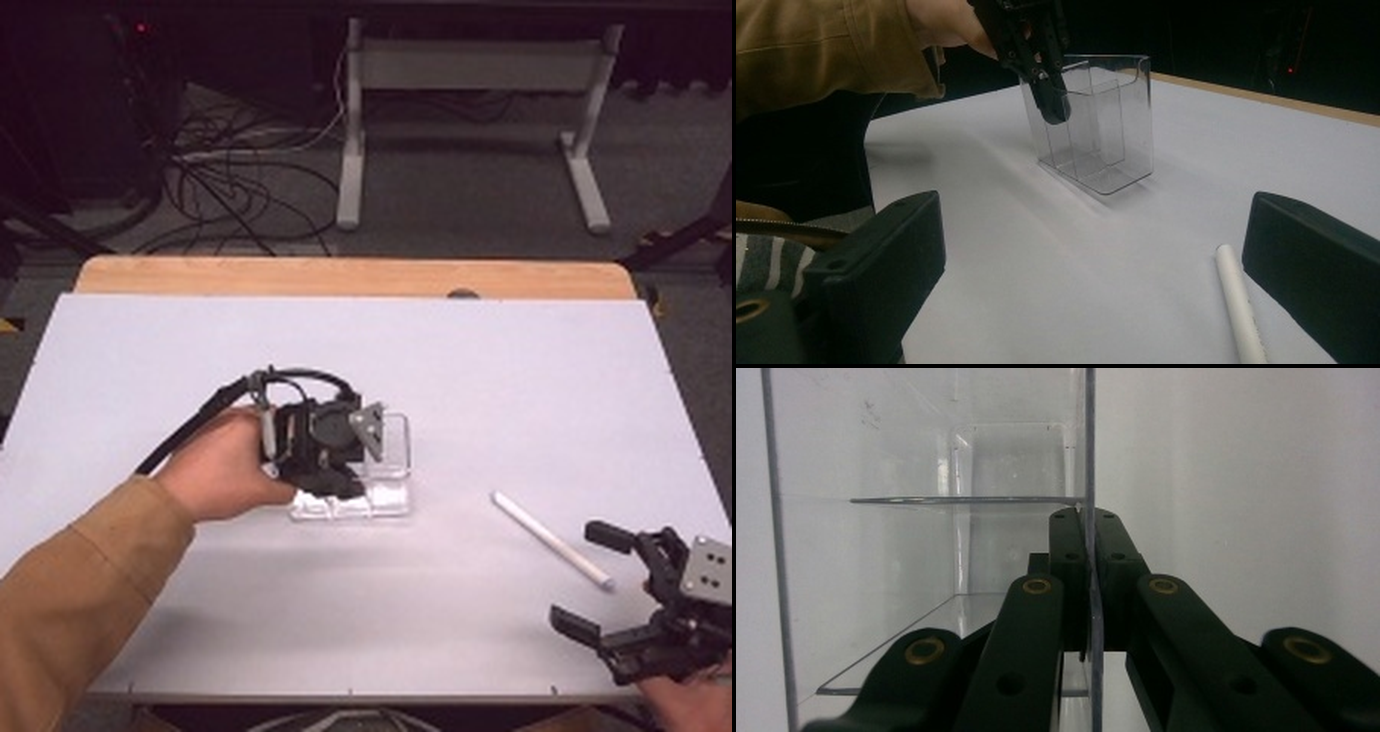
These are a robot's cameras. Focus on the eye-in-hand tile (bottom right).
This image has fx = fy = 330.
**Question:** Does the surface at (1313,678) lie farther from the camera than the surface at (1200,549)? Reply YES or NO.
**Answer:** NO

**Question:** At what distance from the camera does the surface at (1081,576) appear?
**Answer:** Maybe 8.2 centimetres.

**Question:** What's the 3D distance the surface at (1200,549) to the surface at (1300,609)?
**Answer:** The distance is about 5.8 centimetres.

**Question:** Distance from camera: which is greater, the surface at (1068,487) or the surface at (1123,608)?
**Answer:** Farther: the surface at (1068,487)

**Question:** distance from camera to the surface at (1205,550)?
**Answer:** Approximately 16.8 centimetres.

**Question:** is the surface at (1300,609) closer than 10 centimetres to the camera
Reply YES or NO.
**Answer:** NO

